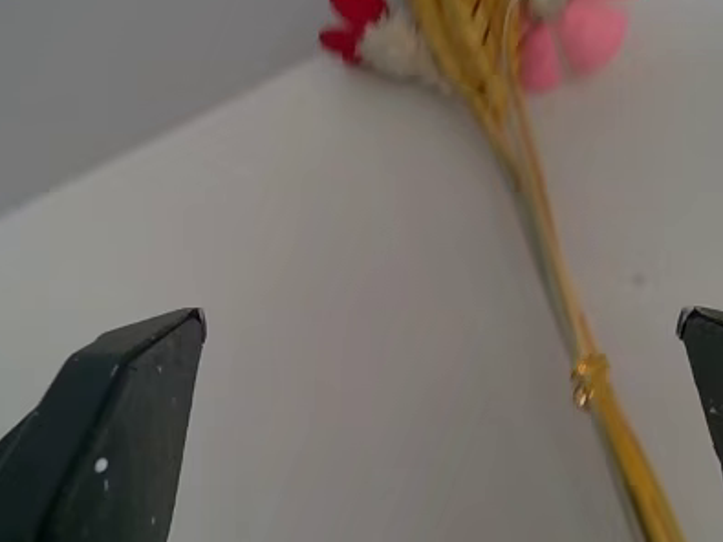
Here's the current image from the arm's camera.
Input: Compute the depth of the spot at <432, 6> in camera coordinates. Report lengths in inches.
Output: 7.9
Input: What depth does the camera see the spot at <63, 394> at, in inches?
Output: 2.8
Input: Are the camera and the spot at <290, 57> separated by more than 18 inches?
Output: No
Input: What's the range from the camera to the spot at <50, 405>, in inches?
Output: 2.8
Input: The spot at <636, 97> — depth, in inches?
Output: 7.9
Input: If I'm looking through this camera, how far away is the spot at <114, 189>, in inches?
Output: 9.0
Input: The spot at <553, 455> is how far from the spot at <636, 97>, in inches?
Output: 4.1
